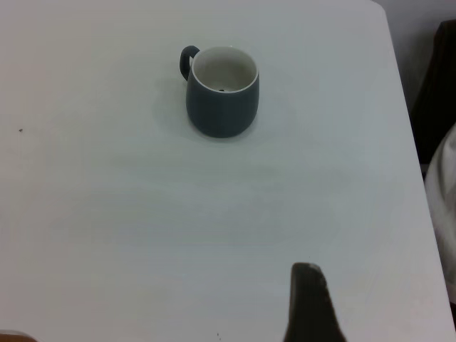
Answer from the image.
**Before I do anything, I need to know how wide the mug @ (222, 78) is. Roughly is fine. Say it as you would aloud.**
Nine centimetres.

